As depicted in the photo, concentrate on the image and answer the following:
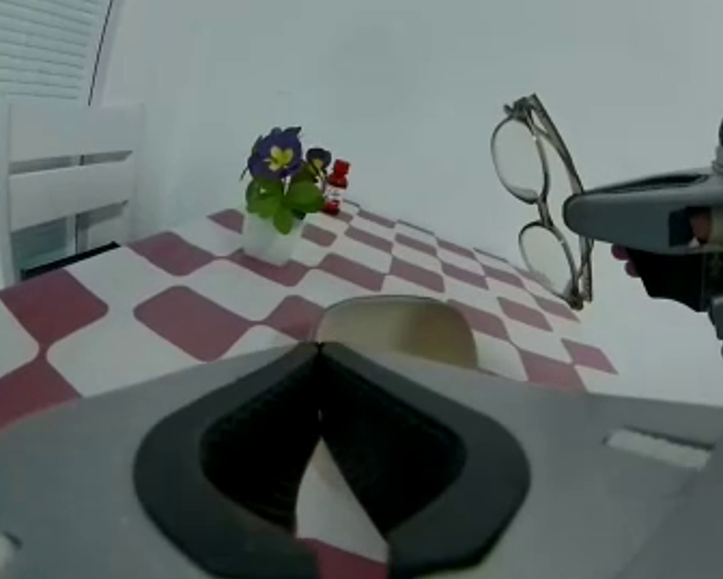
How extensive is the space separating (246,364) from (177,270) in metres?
0.247

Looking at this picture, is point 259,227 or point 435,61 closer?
point 259,227

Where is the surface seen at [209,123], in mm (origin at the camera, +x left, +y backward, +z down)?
(395, -704, -416)

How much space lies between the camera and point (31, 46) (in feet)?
0.901

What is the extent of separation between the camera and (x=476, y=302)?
47.3 centimetres

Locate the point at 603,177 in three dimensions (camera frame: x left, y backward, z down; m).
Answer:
(-0.553, -0.626, -0.213)

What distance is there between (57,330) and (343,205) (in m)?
0.582

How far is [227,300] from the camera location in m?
0.287

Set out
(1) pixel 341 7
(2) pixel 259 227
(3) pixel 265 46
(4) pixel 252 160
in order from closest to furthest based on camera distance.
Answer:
(4) pixel 252 160 → (2) pixel 259 227 → (1) pixel 341 7 → (3) pixel 265 46

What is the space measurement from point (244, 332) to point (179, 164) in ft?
2.451

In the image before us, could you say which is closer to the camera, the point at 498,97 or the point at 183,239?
the point at 183,239

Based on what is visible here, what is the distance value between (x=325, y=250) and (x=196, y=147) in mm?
576

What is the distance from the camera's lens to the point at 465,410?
0.071 metres

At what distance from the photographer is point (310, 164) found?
31.6 cm

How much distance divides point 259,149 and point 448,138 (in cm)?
49.4

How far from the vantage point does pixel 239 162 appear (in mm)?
736

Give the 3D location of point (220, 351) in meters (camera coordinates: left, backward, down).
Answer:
(0.103, -0.235, 0.050)

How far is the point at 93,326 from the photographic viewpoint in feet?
0.641

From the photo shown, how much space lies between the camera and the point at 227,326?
0.261m

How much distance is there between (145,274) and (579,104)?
833 mm

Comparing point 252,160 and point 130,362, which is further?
point 252,160

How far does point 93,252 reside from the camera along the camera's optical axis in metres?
0.634

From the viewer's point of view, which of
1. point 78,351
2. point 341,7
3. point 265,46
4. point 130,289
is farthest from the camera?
point 265,46
